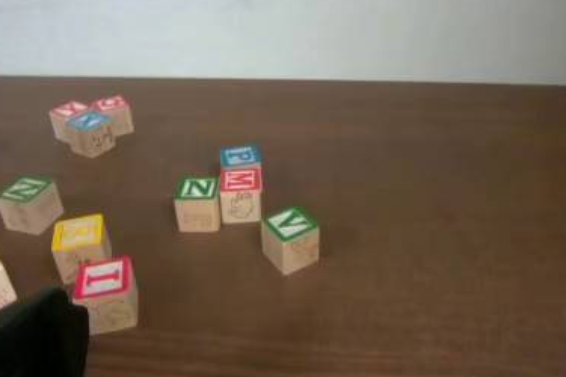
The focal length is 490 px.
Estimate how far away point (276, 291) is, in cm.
32.1
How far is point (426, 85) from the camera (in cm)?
61.9
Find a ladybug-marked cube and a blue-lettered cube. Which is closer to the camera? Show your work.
Ladybug-marked cube: pixel (289, 228), depth: about 33.0 cm
Blue-lettered cube: pixel (86, 127), depth: about 45.2 cm
Compare the depths: 33.0 < 45.2
Closer: ladybug-marked cube
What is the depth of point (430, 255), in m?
0.353
